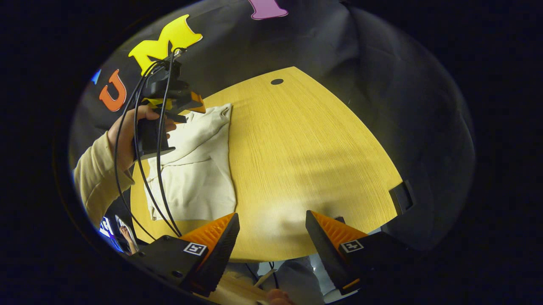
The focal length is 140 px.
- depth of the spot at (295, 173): 27.7 cm
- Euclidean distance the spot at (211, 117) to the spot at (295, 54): 52.0 cm
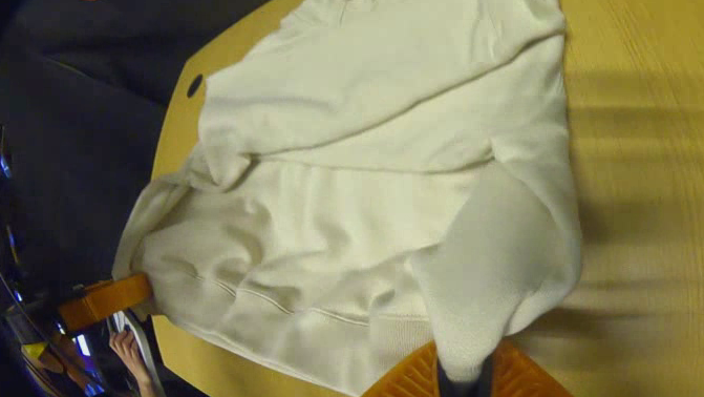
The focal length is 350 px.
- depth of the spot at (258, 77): 42.4 cm
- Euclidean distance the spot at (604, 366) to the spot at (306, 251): 26.3 cm
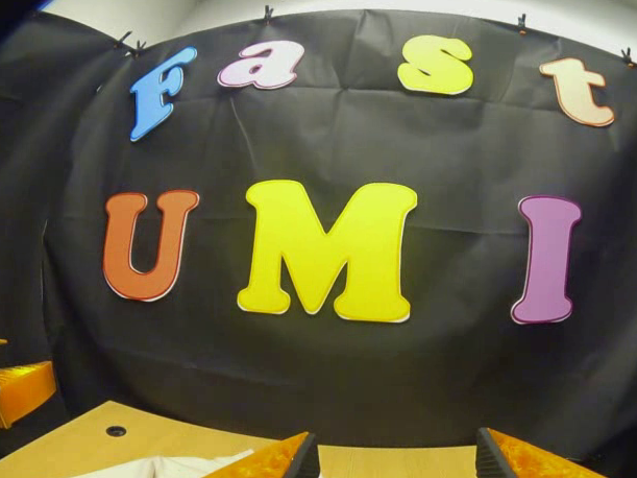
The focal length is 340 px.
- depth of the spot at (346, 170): 70.7 cm
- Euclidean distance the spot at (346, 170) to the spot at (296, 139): 14.8 cm
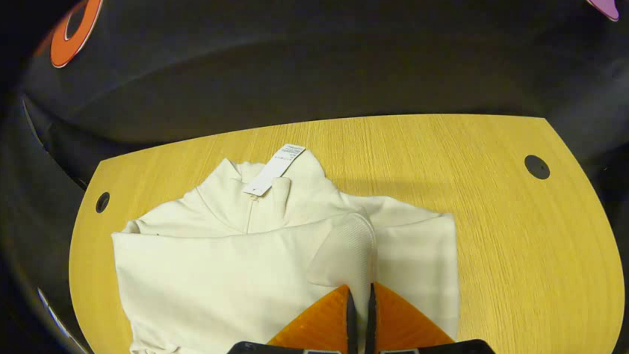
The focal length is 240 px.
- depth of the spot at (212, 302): 21.2 cm
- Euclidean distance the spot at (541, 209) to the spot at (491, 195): 9.1 cm
